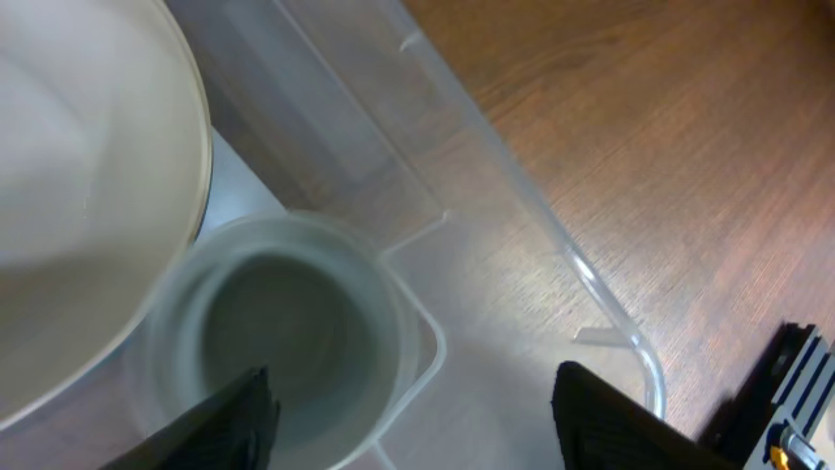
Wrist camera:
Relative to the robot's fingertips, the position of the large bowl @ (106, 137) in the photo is higher.
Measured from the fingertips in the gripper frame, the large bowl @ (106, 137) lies 13.5 centimetres left, 3.0 centimetres up and 11.1 centimetres forward.
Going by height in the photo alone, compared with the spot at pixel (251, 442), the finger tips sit higher.
